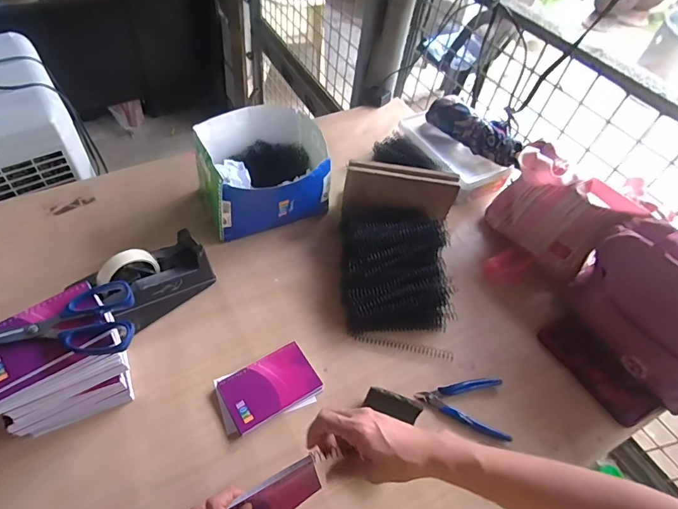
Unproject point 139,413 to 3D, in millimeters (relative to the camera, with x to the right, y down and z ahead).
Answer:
(-277, 221, 545)

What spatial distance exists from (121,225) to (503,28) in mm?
838

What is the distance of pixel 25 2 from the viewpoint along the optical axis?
170.8cm

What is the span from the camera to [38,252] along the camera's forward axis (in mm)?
703

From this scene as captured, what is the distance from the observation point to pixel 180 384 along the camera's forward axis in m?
0.585

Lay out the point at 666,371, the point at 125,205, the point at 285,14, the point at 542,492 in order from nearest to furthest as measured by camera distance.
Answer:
the point at 542,492
the point at 666,371
the point at 125,205
the point at 285,14

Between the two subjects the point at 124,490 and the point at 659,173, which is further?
the point at 659,173

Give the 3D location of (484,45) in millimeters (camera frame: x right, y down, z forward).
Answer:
(297, -432, 897)

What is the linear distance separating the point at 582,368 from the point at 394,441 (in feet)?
1.390

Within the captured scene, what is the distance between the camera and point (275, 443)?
0.551 m

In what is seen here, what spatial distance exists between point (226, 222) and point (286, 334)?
0.733 feet

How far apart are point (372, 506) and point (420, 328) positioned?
267 mm

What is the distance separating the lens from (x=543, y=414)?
641mm

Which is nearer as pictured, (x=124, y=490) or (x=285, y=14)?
(x=124, y=490)

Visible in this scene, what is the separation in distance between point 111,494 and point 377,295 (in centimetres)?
45.5

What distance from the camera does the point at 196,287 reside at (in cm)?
65.0

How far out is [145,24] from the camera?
2.223m

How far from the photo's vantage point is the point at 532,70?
83.6 centimetres

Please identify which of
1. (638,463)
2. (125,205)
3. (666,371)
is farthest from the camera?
(638,463)

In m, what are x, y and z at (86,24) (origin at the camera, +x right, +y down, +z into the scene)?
(-1.351, -1.231, 2.064)

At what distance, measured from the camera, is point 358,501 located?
52.4 centimetres

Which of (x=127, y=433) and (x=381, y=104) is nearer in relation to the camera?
(x=127, y=433)

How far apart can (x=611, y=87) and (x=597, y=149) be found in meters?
0.106
